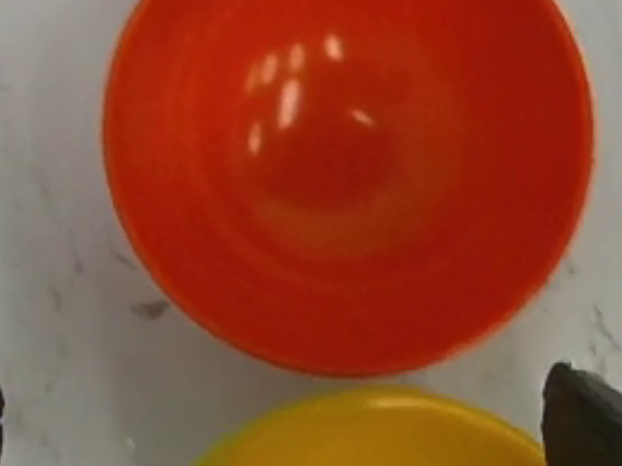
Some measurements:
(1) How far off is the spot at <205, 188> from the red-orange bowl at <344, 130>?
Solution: about 4.2 centimetres
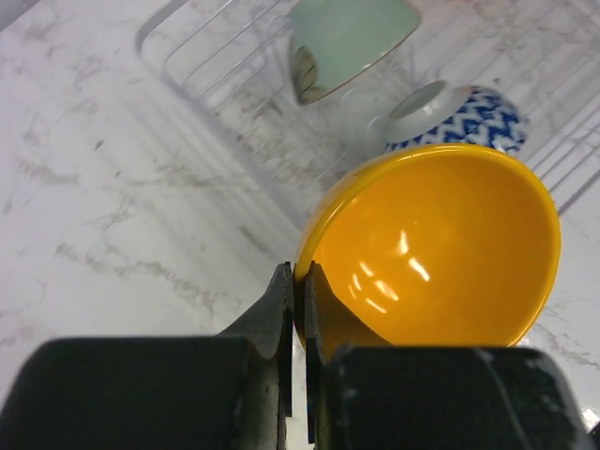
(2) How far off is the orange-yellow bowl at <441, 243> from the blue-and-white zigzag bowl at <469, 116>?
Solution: about 11.4 centimetres
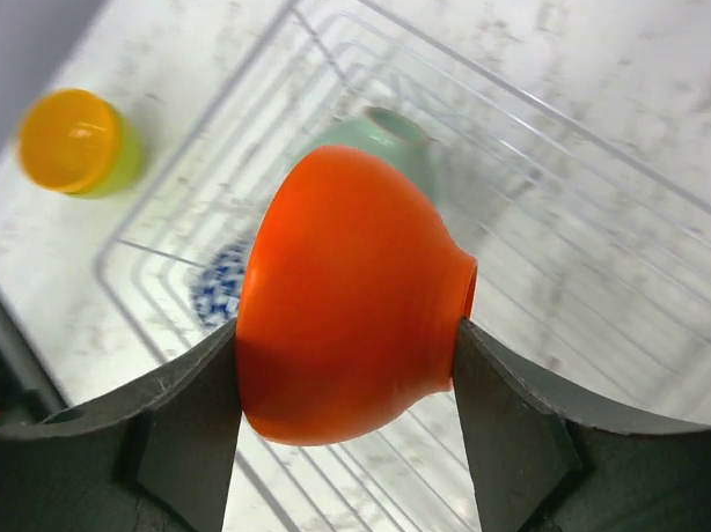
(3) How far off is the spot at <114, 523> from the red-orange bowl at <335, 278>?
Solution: about 7.6 centimetres
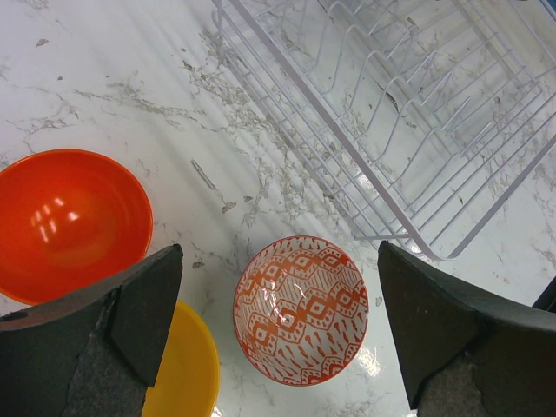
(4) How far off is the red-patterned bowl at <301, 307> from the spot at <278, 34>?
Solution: about 30.2 centimetres
